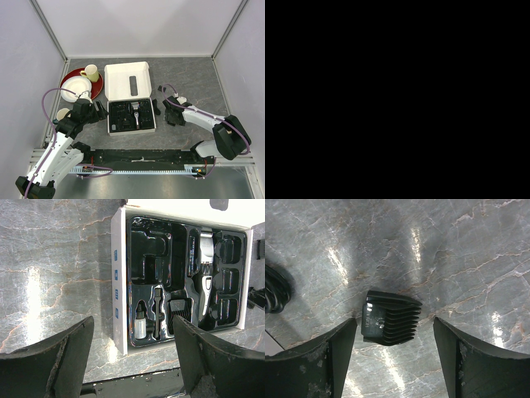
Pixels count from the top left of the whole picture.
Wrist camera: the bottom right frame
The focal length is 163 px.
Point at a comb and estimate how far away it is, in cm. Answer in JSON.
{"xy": [389, 319], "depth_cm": 14.0}
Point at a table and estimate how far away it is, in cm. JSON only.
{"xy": [464, 248], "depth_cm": 12.7}
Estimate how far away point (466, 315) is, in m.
0.15
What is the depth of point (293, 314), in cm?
14.7
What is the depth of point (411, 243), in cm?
12.4
